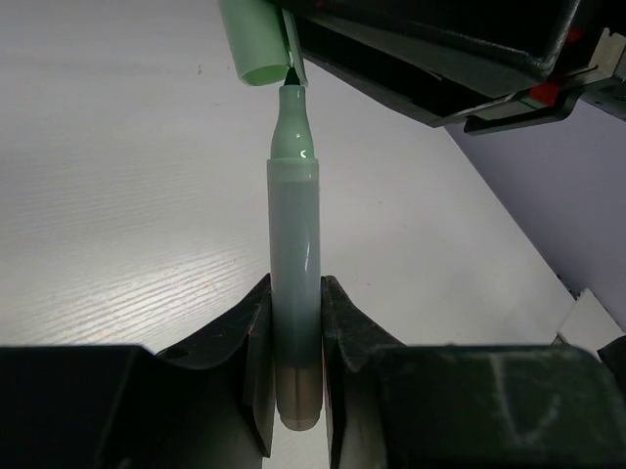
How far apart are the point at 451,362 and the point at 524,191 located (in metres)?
0.784

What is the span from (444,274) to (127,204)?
36.9 centimetres

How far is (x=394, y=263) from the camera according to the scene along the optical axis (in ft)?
1.458

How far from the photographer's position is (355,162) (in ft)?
1.664

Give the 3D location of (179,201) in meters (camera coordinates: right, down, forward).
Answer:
(-0.120, -0.034, 0.335)

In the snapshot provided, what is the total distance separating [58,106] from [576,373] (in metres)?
0.395

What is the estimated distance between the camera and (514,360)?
0.034 metres

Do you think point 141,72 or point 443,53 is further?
point 141,72

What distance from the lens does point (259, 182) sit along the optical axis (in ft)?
1.304

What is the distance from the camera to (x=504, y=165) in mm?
725

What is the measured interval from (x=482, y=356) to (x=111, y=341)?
0.272 meters

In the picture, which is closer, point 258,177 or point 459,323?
point 258,177

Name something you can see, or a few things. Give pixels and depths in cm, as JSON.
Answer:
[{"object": "pale green marker", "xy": [294, 254], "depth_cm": 10.5}]

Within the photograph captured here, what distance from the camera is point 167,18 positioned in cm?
45.8

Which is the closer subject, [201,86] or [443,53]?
[443,53]

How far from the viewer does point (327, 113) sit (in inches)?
20.96

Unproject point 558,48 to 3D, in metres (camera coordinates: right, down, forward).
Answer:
(0.052, -0.041, 0.081)

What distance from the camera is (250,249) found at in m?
0.349
